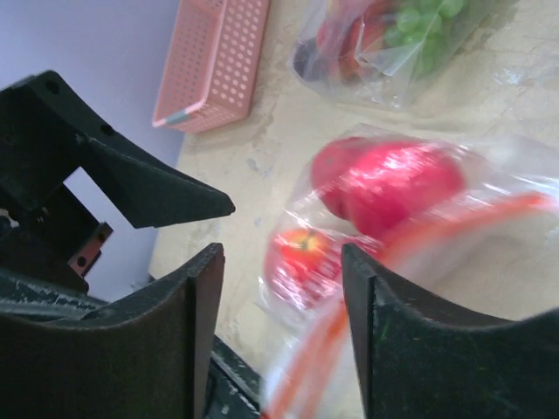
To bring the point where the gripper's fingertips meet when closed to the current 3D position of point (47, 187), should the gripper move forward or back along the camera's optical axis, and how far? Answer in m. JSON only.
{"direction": "forward", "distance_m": 0.028}

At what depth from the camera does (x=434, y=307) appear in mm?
80

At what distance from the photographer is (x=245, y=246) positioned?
0.495 m

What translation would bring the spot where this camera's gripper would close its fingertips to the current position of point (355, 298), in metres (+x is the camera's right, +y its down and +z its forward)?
(0.026, 0.015, -0.027)

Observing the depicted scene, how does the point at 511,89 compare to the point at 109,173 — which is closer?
the point at 109,173

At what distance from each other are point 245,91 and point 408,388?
1.771ft

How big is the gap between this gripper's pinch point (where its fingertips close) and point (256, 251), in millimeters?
329

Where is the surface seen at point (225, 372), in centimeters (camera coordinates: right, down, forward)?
(-8.2, 21.7, 46.8)

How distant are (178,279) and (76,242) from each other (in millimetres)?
137

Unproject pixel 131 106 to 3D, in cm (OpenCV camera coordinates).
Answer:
(-31.6, -22.2, 69.8)

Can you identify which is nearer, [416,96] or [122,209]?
[122,209]

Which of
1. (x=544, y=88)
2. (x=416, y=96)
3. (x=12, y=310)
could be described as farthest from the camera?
(x=416, y=96)

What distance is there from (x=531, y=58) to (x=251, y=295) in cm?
38.8

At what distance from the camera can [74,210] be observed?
20.6cm

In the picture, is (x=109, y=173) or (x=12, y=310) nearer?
(x=12, y=310)

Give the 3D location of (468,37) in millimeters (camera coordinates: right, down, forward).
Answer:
(164, -158, 303)

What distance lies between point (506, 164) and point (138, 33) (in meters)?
0.710

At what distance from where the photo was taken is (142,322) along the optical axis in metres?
0.068

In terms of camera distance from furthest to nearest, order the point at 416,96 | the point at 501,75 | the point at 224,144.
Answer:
1. the point at 224,144
2. the point at 416,96
3. the point at 501,75

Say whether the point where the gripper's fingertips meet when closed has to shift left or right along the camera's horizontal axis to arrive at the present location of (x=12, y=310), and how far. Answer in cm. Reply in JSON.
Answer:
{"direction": "left", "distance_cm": 9.4}

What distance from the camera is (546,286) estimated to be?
230mm

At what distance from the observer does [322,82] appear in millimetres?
409

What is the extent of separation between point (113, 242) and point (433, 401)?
765mm

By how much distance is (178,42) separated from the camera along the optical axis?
0.673 m

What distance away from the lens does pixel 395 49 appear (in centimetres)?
27.6

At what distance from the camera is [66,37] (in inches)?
24.20

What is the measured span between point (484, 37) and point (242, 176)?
355 mm
